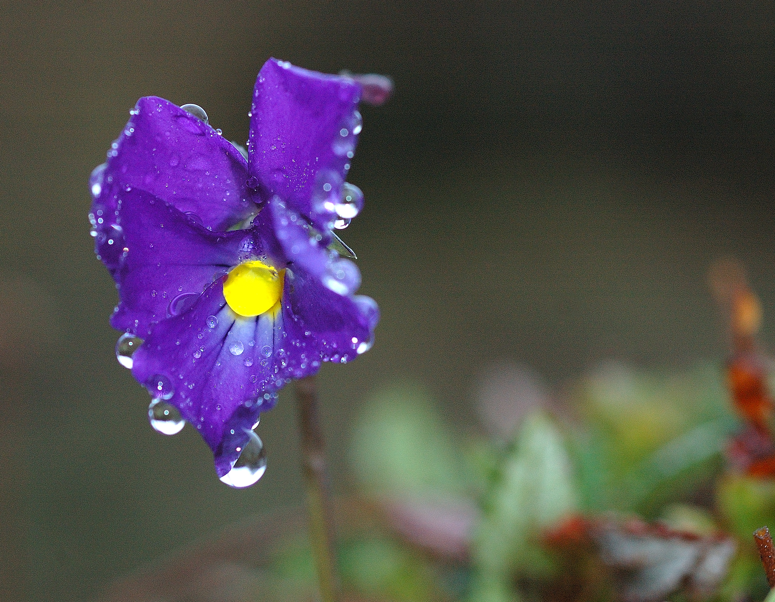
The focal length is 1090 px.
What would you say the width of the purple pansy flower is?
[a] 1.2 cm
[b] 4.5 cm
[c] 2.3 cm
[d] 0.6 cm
c
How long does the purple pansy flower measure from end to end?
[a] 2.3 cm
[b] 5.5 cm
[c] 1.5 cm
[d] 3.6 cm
d
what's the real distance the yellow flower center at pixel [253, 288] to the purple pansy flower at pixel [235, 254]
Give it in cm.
0.4 cm.
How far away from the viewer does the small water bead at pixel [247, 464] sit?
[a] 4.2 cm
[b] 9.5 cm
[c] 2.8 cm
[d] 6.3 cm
b
